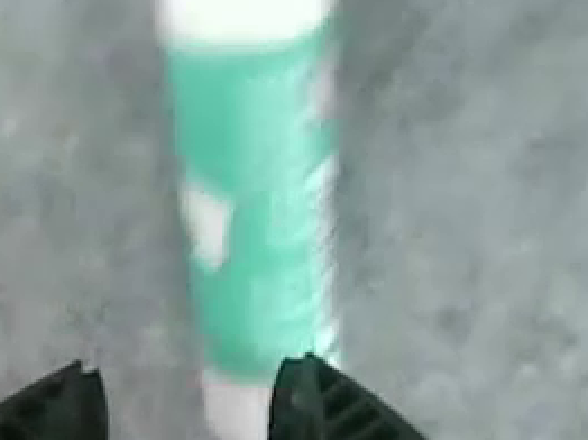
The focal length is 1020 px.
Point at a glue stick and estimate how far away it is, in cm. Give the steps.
Pixel: (245, 115)
Opposite edges: (173, 125), (333, 125)
Apparent span = 333 - 173 = 160 px
Actual span ≈ 2.0 cm
Distance = focal length × actual span / apparent span = 1020 × 2.0 / 160 = 12.8 cm
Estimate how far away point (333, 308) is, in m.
0.15
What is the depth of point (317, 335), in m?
0.14
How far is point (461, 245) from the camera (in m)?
0.14
